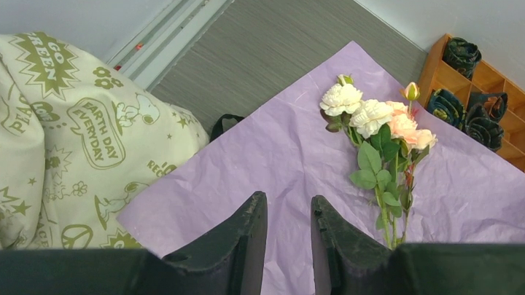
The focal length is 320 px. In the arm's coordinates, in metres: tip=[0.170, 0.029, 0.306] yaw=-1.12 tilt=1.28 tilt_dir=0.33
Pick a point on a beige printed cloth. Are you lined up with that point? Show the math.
Beige printed cloth: at (84, 138)
Going straight down, the gripper lands at: (205, 257)
Offset right in the picture: about -0.140 m
Offset up in the picture: about 0.098 m
Picture right, in the arm's axes = (cos(yaw), sin(yaw)) = (cos(-1.12), sin(-1.12)) = (0.436, -0.900)
Picture up, in the arm's axes = (-sin(yaw), cos(yaw)) = (0.900, 0.436)
Move = offset right * picture right + offset up * picture up = -0.140 * (0.436, -0.900) + 0.098 * (0.900, 0.436) = (0.027, 0.169) m
Target = tip + move = (0.170, 0.029) + (0.027, 0.169) = (0.197, 0.198) m
Distance to move = sqrt(0.027^2 + 0.169^2) = 0.171 m
Lined up (within 0.02 m)? 0.171 >= 0.02, so no
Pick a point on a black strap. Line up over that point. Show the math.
Black strap: at (218, 128)
Going straight down, the gripper lands at: (205, 257)
Offset right in the picture: about -0.004 m
Offset up in the picture: about 0.168 m
Picture right, in the arm's axes = (cos(yaw), sin(yaw)) = (cos(-1.12), sin(-1.12)) = (0.436, -0.900)
Picture up, in the arm's axes = (-sin(yaw), cos(yaw)) = (0.900, 0.436)
Move = offset right * picture right + offset up * picture up = -0.004 * (0.436, -0.900) + 0.168 * (0.900, 0.436) = (0.149, 0.077) m
Target = tip + move = (0.170, 0.029) + (0.149, 0.077) = (0.319, 0.106) m
Distance to move = sqrt(0.149^2 + 0.077^2) = 0.168 m
Already lined up (within 0.02 m)? 0.168 >= 0.02, so no
